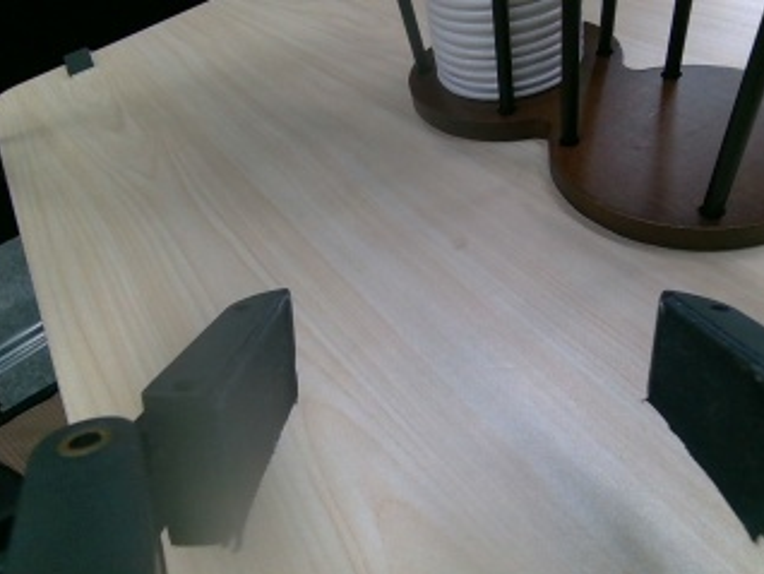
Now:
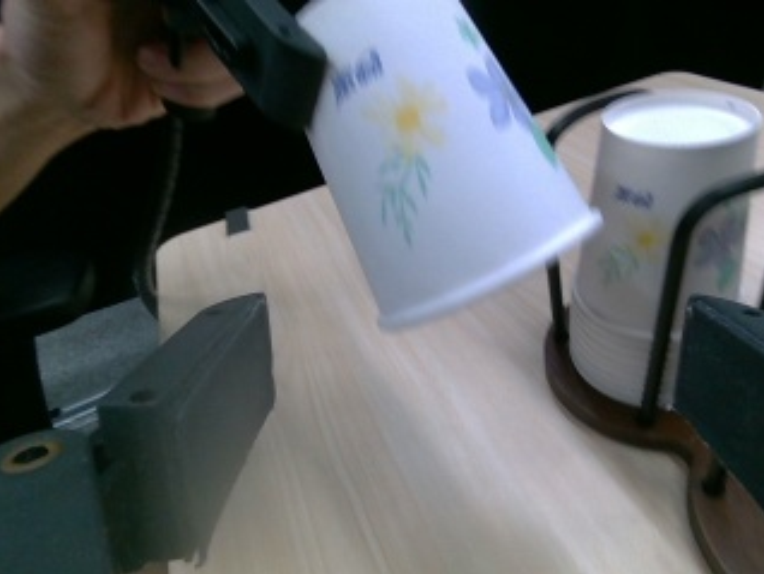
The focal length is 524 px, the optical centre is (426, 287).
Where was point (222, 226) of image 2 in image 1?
[62, 70]
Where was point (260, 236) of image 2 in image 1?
[109, 70]
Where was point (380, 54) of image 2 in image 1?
out of view
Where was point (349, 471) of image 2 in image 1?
[226, 221]
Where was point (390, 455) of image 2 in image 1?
[266, 200]
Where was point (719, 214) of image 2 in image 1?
out of view
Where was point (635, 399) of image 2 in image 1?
[495, 93]
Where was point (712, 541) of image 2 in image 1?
[567, 176]
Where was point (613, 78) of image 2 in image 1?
out of view
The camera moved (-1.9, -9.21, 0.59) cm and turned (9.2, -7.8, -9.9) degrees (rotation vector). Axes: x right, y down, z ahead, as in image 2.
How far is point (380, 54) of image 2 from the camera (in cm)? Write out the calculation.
Same point in image 1: out of view, so can't triangulate
Depth ≈ 12.2 cm
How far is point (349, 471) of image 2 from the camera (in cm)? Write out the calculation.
Same point in image 1: (226, 221)
Lens distortion: small
Corrected for the turn = (226, 221) rotated by (-9.2, 7.8, 9.9) degrees = (312, 280)
Parallax in y = 280 - 471 = -191 px
Pixels from centre = 280 - 287 = -7 px
Depth = (focal length * move down - pixels from centre * move ahead) / parallax = (524 * (-9.21) - (-7) * 0.59) / (-191) = (-4826.04 - (-4.13)) / (-191) = -4821.91 / (-191) = 25.2 cm
